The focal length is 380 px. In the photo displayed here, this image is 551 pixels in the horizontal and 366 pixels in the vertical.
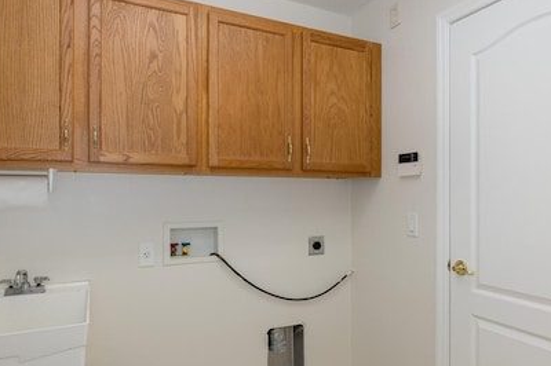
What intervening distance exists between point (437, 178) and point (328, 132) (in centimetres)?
63

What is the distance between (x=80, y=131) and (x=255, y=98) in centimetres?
81

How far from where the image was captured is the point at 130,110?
173 centimetres

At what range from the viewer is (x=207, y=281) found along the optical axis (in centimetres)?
220

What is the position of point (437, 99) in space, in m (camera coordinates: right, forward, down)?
(0.82, 1.91, -0.41)

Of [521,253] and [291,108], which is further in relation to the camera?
[291,108]

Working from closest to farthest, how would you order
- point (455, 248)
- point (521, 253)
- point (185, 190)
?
1. point (521, 253)
2. point (455, 248)
3. point (185, 190)

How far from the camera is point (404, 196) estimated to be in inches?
83.6

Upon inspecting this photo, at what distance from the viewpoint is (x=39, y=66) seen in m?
1.60

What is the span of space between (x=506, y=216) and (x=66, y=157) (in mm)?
1855

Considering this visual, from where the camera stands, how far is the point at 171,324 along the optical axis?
83.1 inches

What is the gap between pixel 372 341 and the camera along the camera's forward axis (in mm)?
2355

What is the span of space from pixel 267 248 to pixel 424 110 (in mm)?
1199

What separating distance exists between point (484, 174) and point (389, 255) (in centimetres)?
77

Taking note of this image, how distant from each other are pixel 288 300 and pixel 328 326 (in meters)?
0.37

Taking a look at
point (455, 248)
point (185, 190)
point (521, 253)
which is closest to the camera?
point (521, 253)

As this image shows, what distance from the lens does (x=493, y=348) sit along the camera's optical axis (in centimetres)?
162

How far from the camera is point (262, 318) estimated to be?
234 cm

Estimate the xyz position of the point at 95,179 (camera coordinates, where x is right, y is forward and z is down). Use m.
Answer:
(-0.91, 1.99, -0.01)

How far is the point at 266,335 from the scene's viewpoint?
2.34 metres

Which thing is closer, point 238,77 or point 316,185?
point 238,77

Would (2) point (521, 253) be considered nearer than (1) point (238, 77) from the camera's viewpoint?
Yes

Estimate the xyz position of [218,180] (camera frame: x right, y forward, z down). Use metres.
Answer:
(-0.33, 2.24, -0.01)
